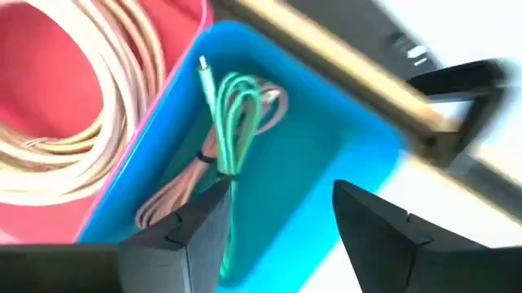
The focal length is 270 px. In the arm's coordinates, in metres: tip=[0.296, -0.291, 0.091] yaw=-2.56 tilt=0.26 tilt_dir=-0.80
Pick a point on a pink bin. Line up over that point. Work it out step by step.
Pink bin: pixel (47, 80)
Spot straight below the gripper: (280, 156)
Gap right in the image ≈ -0.185 m
Gap up in the image ≈ 0.059 m
Image right, in the arm's axes = (cos(yaw), sin(yaw)) = (cos(-2.56), sin(-2.56)) = (-0.836, -0.549)
Image up, in the arm's axes = (-sin(yaw), cos(yaw)) = (0.549, -0.836)
Move = gap right * image right + gap up * image up = -0.185 * (-0.836, -0.549) + 0.059 * (0.549, -0.836) = (0.187, 0.052) m
Goal = tip + move = (0.296, -0.291) + (0.187, 0.052) = (0.483, -0.239) m
Length of the move = sqrt(0.187^2 + 0.052^2) = 0.194 m
Lined up before moving (within 0.02 m)? 0.194 >= 0.02, so no
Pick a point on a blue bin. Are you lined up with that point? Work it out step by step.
Blue bin: pixel (332, 142)
Spot straight below the gripper: (280, 156)
Gap right in the image ≈ 0.040 m
Gap up in the image ≈ 0.011 m
Image right, in the arm's axes = (cos(yaw), sin(yaw)) = (cos(-2.56), sin(-2.56)) = (-0.836, -0.549)
Image up, in the arm's axes = (-sin(yaw), cos(yaw)) = (0.549, -0.836)
Move = gap right * image right + gap up * image up = 0.040 * (-0.836, -0.549) + 0.011 * (0.549, -0.836) = (-0.027, -0.031) m
Goal = tip + move = (0.296, -0.291) + (-0.027, -0.031) = (0.269, -0.322) m
Length of the move = sqrt((-0.027)^2 + (-0.031)^2) = 0.041 m
Lined up (within 0.02 m)? 0.041 >= 0.02, so no
